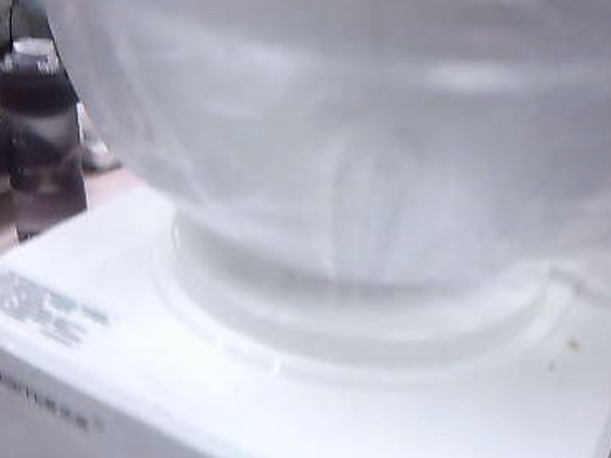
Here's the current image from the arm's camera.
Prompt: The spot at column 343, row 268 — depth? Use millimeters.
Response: About 302 mm from the camera.

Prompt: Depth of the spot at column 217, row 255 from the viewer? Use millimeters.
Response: 355 mm.

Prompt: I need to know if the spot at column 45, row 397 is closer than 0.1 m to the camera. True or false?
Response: False.

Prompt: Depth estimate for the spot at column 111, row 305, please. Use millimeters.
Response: That's 352 mm.

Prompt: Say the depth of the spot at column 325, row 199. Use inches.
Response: The spot at column 325, row 199 sits about 10.2 in away.

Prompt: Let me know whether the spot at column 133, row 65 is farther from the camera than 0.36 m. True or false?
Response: False.

